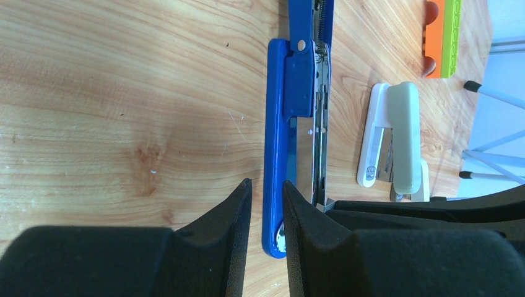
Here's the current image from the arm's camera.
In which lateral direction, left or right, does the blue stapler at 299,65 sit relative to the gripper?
Right.
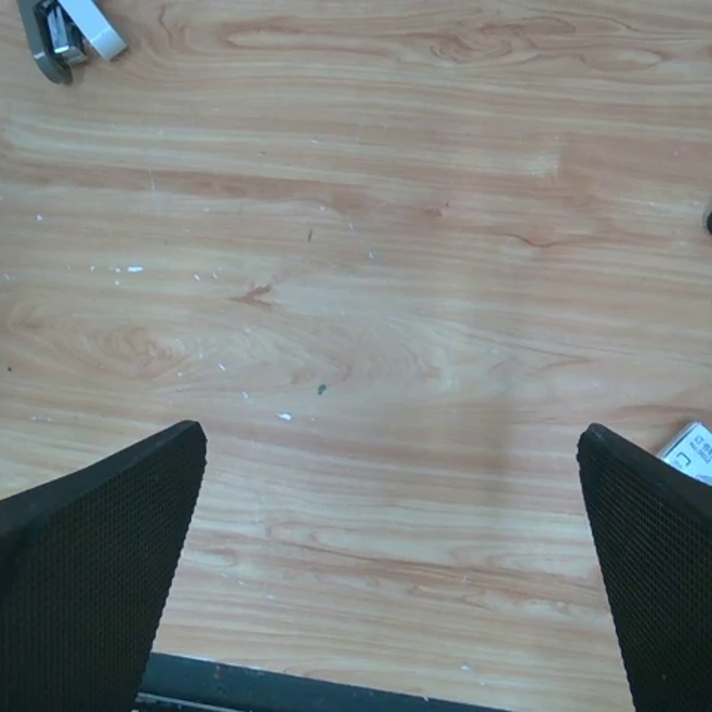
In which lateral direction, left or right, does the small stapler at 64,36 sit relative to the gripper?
Left.
